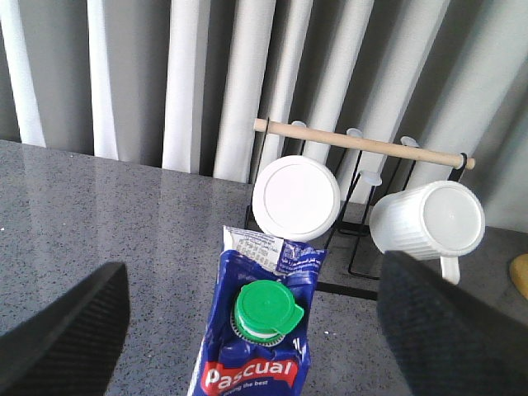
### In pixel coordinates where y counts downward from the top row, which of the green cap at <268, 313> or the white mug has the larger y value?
the green cap

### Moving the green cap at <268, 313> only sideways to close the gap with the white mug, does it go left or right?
right

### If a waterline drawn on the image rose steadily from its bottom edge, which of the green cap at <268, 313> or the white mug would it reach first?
the green cap

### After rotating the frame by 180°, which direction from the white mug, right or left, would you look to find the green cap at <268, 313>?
right

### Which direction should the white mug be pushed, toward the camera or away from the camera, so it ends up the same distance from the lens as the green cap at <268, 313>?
toward the camera

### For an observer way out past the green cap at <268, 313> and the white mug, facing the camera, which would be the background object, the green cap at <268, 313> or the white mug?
the green cap

